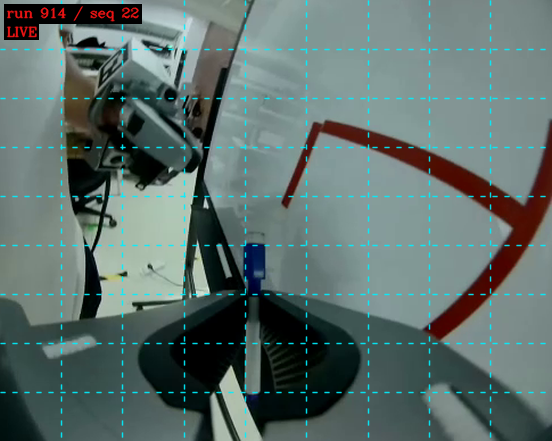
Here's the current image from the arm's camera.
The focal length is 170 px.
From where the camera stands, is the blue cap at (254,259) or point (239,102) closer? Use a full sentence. Depth-wise, of the blue cap at (254,259) and point (239,102), the nearer is the blue cap at (254,259).
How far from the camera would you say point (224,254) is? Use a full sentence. The estimated depth of point (224,254) from the camera is 10.4 inches.
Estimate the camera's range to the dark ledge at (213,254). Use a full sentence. The distance between the lens and the dark ledge at (213,254) is 10.4 inches.
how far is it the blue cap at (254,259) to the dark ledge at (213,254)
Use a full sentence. The straight-line distance between the blue cap at (254,259) and the dark ledge at (213,254) is 6.7 inches.
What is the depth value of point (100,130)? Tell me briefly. The camera sees point (100,130) at a depth of 4.6 inches.
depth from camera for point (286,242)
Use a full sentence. In this image, the depth of point (286,242) is roughly 6.3 inches.
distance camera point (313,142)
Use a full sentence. From the viewpoint of this photo, point (313,142) is 5.1 inches away.
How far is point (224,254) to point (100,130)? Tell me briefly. distance from point (224,254) to point (100,130) is roughly 9.5 inches
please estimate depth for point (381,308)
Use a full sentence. From where the picture was taken, point (381,308) is about 3.5 inches away.
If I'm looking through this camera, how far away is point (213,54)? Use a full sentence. In this image, the depth of point (213,54) is roughly 114.7 inches.
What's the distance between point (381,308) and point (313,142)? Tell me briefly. The Euclidean distance from point (381,308) to point (313,142) measures 4.9 inches.
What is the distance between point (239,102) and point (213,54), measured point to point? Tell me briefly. The distance separating point (239,102) and point (213,54) is roughly 191.9 inches.
